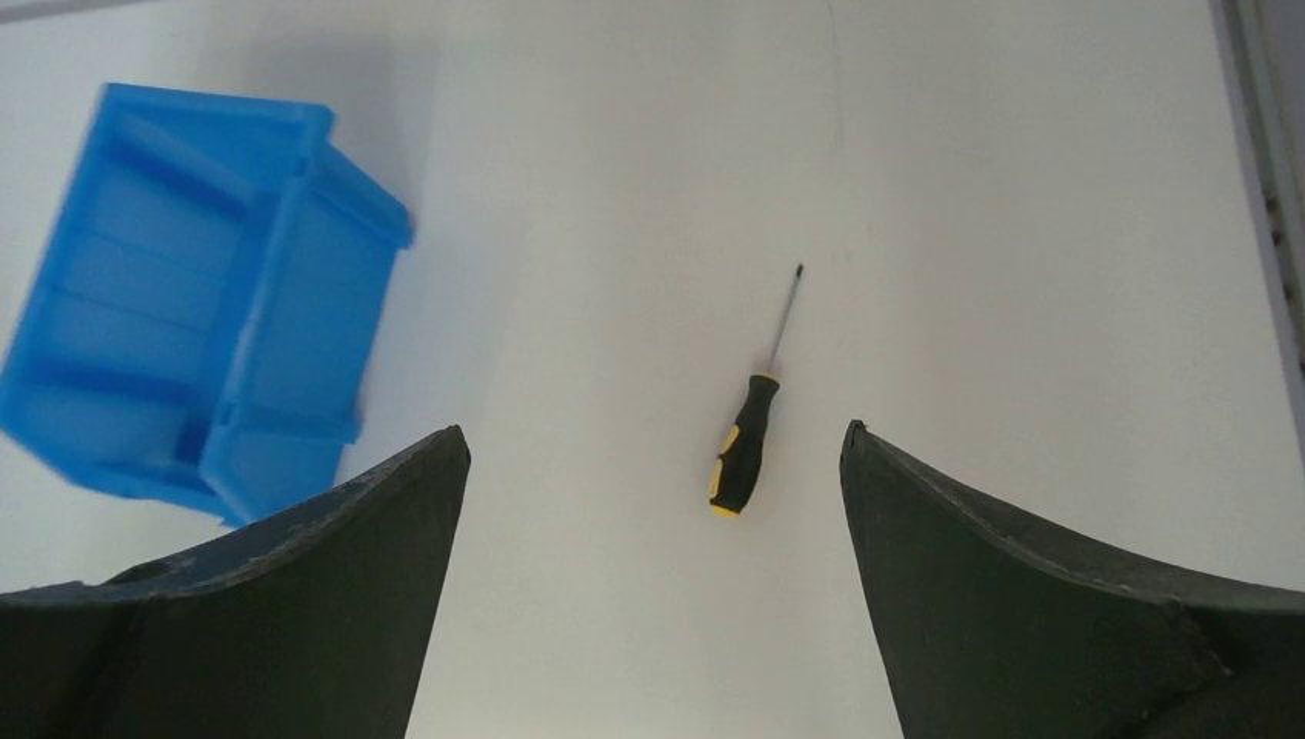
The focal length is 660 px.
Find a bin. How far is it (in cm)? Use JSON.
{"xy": [293, 308], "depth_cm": 36.6}
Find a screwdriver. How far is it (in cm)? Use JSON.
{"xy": [754, 431], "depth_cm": 37.5}
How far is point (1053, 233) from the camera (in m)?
0.392
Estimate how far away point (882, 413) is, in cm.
38.6
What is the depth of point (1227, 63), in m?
0.401
